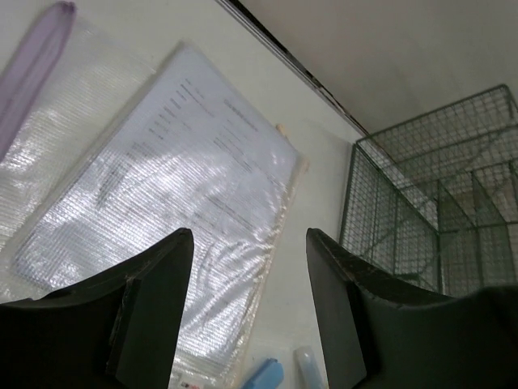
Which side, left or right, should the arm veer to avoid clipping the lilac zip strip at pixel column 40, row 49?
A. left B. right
B

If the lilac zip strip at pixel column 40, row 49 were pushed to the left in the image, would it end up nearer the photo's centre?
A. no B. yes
A

